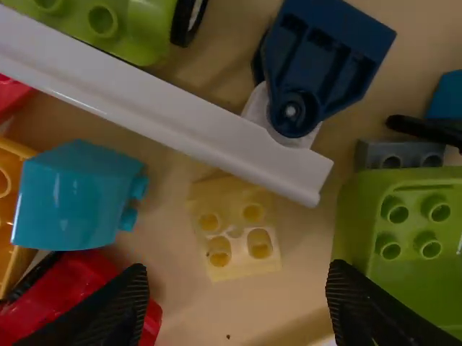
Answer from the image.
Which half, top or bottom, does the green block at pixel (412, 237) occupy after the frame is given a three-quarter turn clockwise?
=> Top.
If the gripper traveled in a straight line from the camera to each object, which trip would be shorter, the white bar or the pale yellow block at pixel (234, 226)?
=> The white bar.
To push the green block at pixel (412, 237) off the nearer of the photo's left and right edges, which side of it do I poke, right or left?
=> Left.
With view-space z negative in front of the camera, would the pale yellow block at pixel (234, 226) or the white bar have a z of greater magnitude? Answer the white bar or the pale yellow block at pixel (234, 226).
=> The pale yellow block.
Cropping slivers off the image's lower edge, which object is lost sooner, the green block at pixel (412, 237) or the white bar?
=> The green block.
